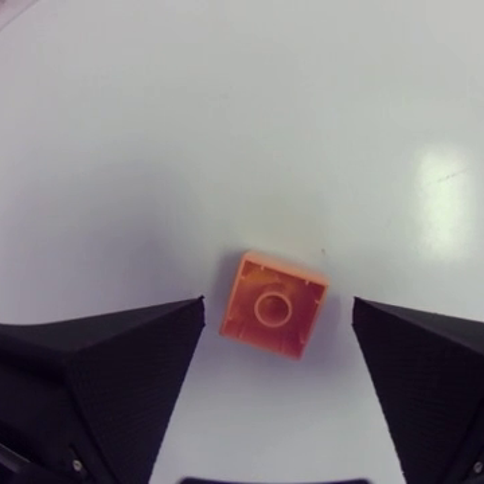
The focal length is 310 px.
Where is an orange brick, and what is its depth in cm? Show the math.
Location: (277, 289)
Endpoints: (232, 291), (315, 319)
Size in pixels = √((315 − 232)² + (319 − 291)²) = 88 px
Actual size ≈ 3.2 cm
Distance from the camera = focal length × actual size ÷ size in pixels = 310 × 3.2 ÷ 88 = 11.3 cm
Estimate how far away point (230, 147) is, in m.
0.125
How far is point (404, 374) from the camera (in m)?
0.072
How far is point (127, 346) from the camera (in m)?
0.059
